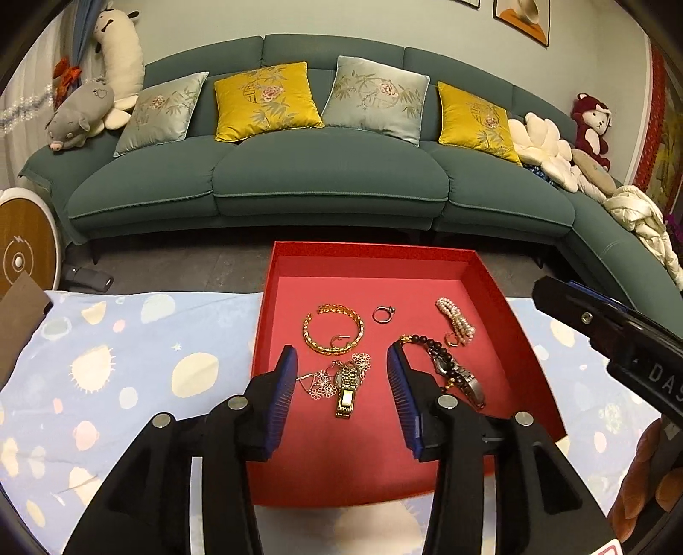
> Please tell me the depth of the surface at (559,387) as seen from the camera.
About 8.2in from the camera.
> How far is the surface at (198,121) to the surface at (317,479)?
Around 49.8in.
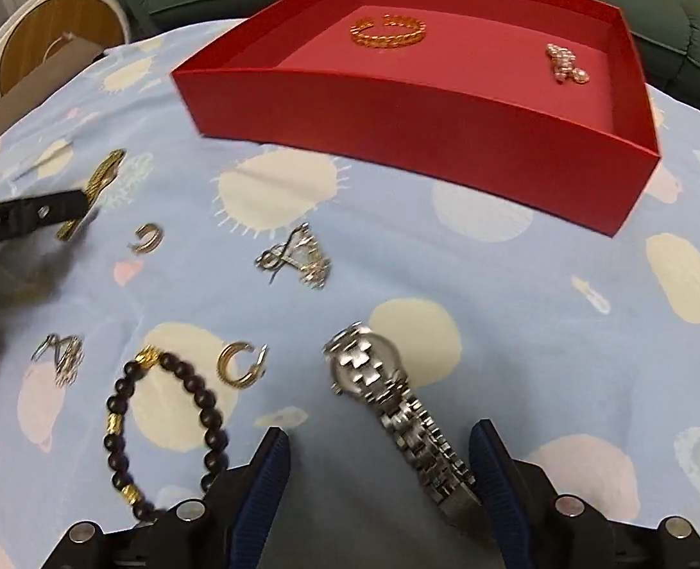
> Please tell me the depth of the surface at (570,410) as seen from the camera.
About 4.4in from the camera.
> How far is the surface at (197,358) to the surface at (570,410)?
Around 5.4in.
